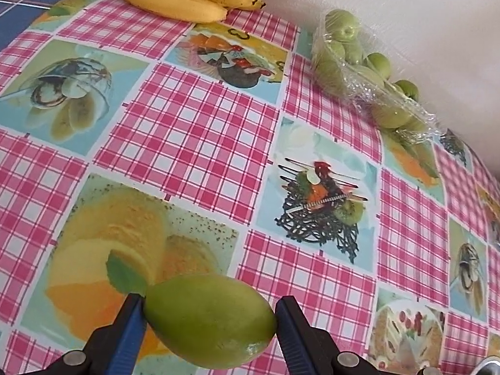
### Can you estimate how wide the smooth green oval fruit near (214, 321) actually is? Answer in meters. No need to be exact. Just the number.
0.05

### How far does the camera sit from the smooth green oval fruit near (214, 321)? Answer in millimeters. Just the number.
101

